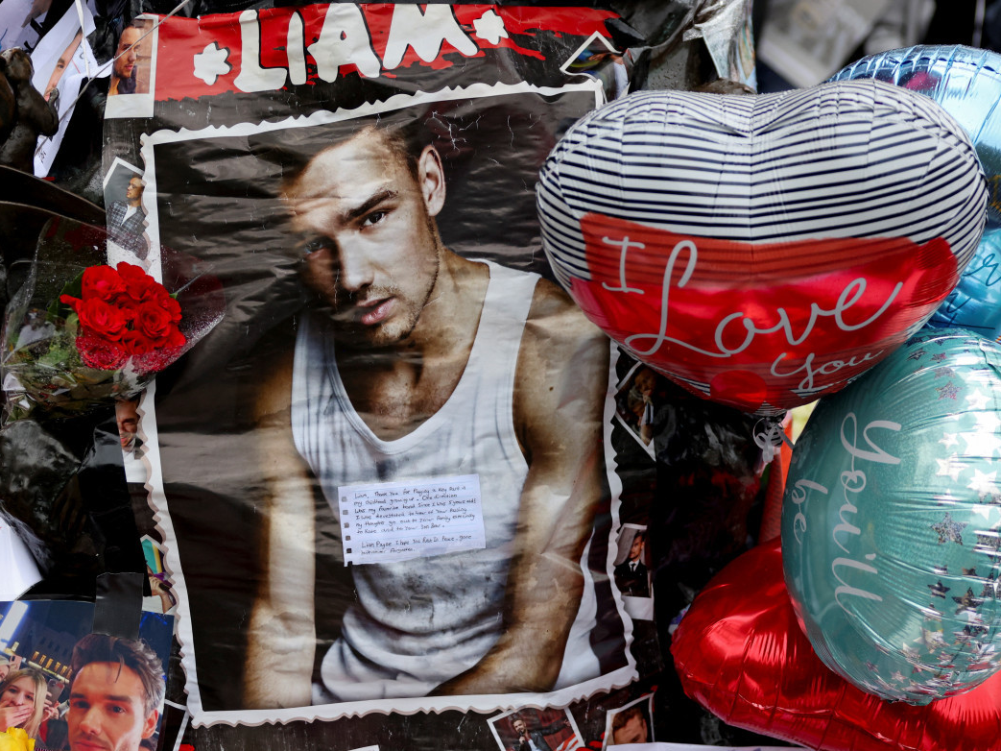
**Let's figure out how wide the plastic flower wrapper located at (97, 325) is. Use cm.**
20.3 centimetres.

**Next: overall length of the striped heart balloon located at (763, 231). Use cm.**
37.1 centimetres.

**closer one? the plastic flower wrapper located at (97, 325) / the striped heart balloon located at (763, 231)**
The striped heart balloon.

